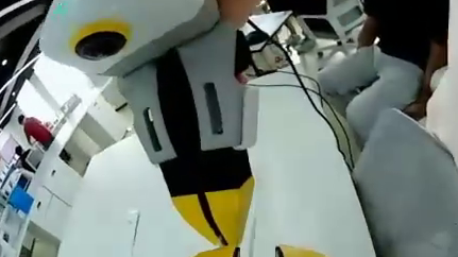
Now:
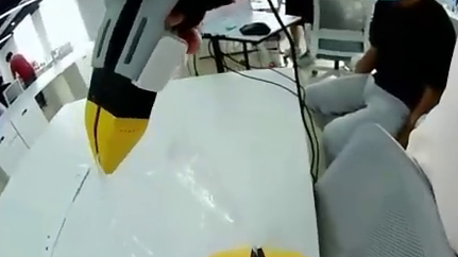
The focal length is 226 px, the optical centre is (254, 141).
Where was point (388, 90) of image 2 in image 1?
[396, 56]
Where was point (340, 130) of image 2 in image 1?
[362, 109]
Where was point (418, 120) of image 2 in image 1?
[432, 78]
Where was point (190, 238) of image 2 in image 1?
[254, 252]
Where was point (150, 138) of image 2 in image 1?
hidden
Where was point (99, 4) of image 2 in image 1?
hidden
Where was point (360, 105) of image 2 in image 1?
[374, 77]
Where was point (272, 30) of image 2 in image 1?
[270, 33]
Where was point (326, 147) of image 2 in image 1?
[354, 130]
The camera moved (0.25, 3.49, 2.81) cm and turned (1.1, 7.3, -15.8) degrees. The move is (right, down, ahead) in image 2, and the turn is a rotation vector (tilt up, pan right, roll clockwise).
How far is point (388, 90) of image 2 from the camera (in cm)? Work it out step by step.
Match in image 1: (396, 56)
Lens distortion: too large to triangulate
Depth ≈ 81.1 cm
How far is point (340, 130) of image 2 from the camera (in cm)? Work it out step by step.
Match in image 1: (362, 109)
Lens distortion: too large to triangulate
Depth ≈ 76.7 cm
